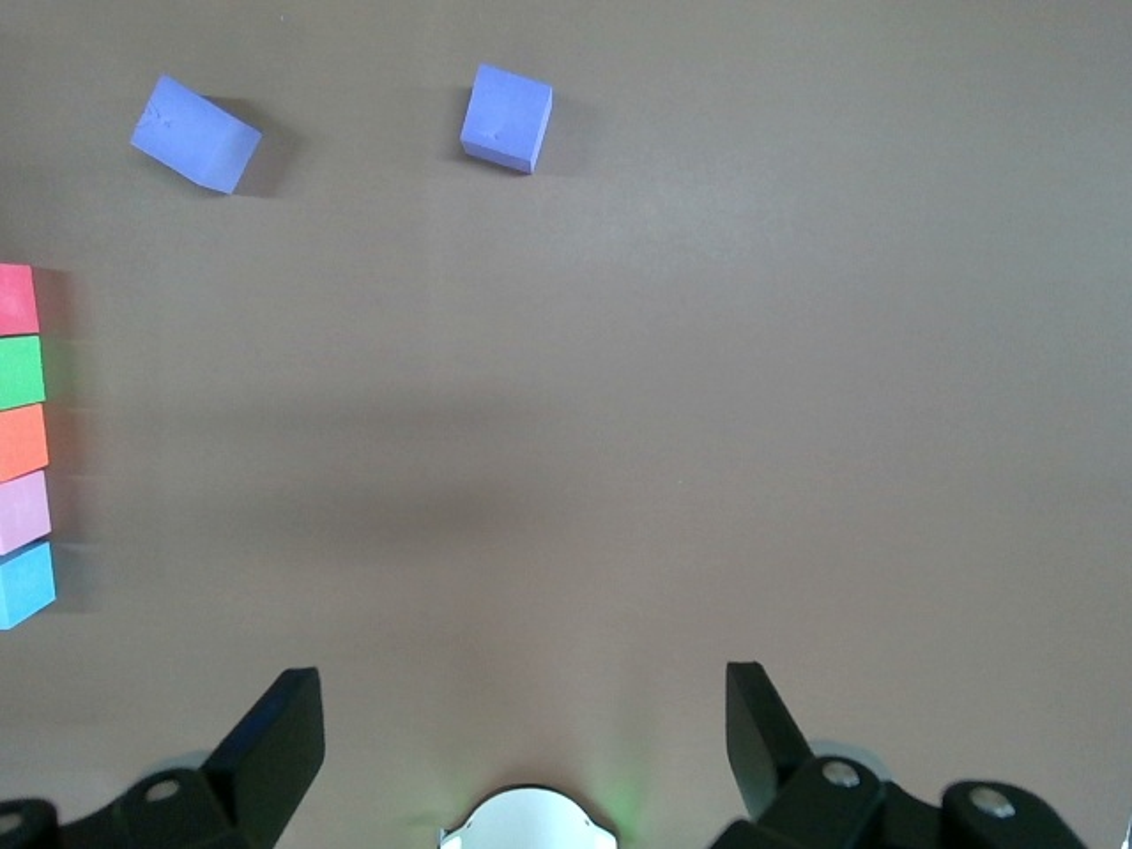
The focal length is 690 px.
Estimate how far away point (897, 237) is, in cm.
62.6
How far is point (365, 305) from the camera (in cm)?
62.1
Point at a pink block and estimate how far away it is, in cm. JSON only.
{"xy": [25, 520], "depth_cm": 61.9}
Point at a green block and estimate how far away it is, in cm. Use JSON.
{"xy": [22, 358], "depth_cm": 59.7}
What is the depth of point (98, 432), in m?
0.634
